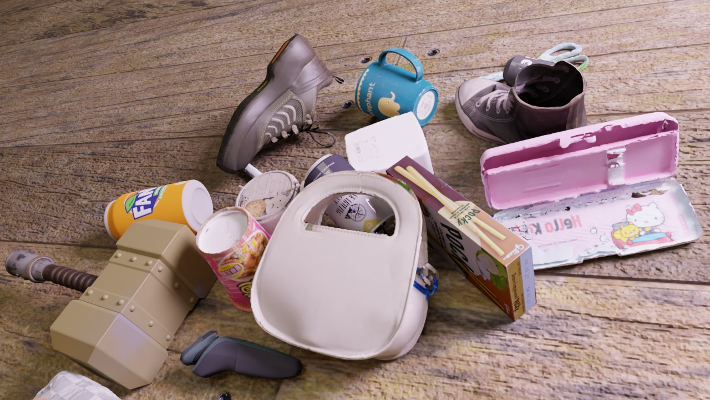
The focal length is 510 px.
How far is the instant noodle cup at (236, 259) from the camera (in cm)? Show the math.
Edge pixels: (200, 227), (251, 311)
Real size parallel to the image plane: about 12.0 cm
Size in the image = sqrt((251 - 200)^2 + (311 - 227)^2) = 98 px
Depth = focal length * real size / size in the image = 510 * 12.0 / 98 = 62.4 cm
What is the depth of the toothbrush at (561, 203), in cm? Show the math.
Edge pixels: (493, 218), (626, 192)
Real size parallel to the image plane: about 15.6 cm
Size in the image = sqrt((626 - 493)^2 + (218 - 192)^2) = 136 px
Depth = focal length * real size / size in the image = 510 * 15.6 / 136 = 58.5 cm
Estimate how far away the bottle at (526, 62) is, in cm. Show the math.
Edge pixels: (502, 75), (586, 56)
Real size parallel to the image plane: about 11.9 cm
Size in the image = sqrt((586 - 502)^2 + (75 - 56)^2) = 86 px
Depth = focal length * real size / size in the image = 510 * 11.9 / 86 = 70.6 cm
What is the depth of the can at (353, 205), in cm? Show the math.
Edge pixels: (316, 160), (382, 232)
Real size parallel to the image plane: about 12.1 cm
Size in the image = sqrt((382 - 316)^2 + (232 - 160)^2) = 98 px
Depth = focal length * real size / size in the image = 510 * 12.1 / 98 = 63.0 cm
